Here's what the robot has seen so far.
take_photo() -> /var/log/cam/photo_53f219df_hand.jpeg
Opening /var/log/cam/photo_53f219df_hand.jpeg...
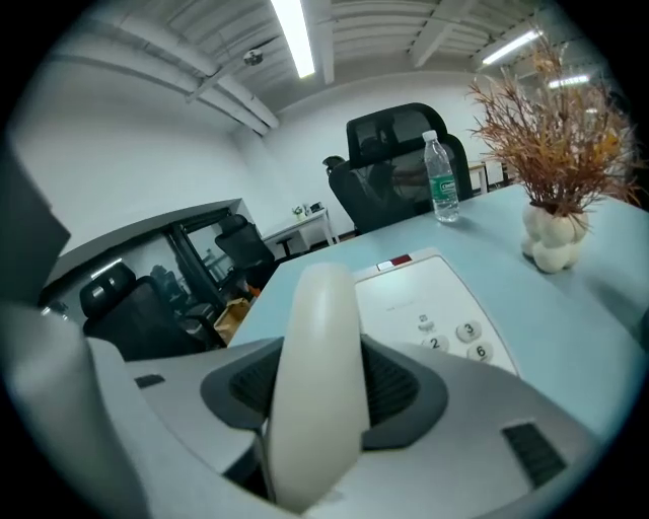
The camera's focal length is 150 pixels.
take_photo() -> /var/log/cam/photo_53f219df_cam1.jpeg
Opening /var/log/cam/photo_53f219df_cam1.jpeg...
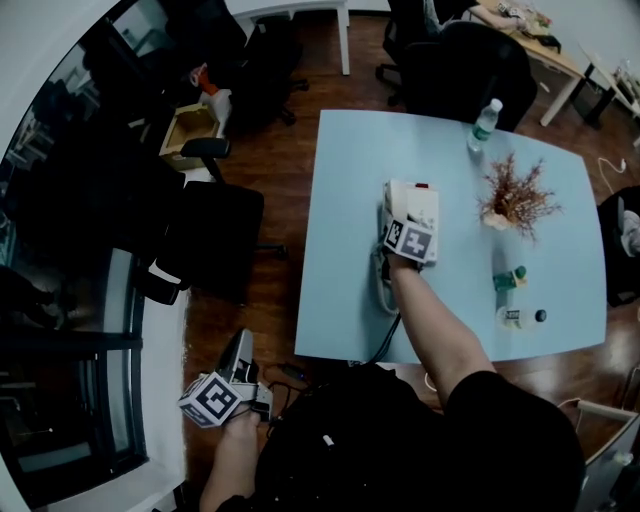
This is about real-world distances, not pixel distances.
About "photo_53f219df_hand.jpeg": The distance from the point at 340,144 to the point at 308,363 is 295 centimetres.
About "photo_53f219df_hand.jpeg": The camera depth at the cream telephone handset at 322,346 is 9 centimetres.
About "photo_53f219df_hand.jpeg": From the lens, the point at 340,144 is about 223 centimetres away.
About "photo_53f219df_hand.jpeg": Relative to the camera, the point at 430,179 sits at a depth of 31 centimetres.
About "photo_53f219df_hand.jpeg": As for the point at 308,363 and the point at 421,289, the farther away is the point at 421,289.
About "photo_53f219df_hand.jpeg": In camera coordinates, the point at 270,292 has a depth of 38 centimetres.
